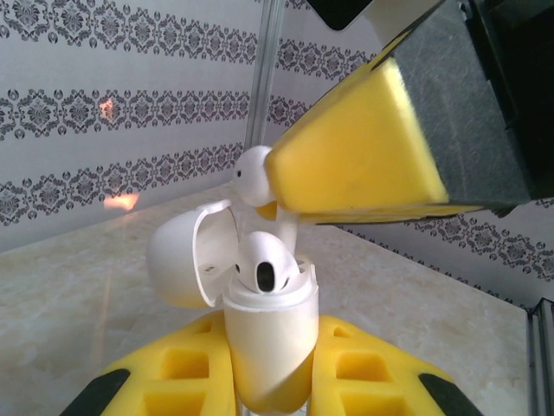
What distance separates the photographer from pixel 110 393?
56 mm

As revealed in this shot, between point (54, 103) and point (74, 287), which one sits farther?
point (54, 103)

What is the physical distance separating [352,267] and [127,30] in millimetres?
575

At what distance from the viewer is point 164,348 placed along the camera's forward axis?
6.9 centimetres

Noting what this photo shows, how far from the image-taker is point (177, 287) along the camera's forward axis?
0.068 meters

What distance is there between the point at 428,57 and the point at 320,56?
77.3 cm

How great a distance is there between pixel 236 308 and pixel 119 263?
53.2cm

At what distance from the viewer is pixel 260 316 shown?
0.214 ft

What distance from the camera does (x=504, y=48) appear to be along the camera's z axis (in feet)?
0.321

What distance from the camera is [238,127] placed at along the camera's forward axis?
890 millimetres

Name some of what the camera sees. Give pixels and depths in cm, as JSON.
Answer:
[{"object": "case", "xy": [264, 303], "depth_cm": 6.6}, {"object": "earbud", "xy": [253, 173], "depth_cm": 8.5}]

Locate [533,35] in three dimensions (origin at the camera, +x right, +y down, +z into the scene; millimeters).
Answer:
(76, -51, 97)

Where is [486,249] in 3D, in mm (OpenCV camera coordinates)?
(437, 78, 686)

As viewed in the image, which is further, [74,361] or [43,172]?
[43,172]

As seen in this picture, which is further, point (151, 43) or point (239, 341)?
point (151, 43)

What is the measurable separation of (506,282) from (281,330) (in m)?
0.785

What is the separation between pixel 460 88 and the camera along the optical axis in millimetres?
85

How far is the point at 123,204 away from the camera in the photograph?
68.6 cm
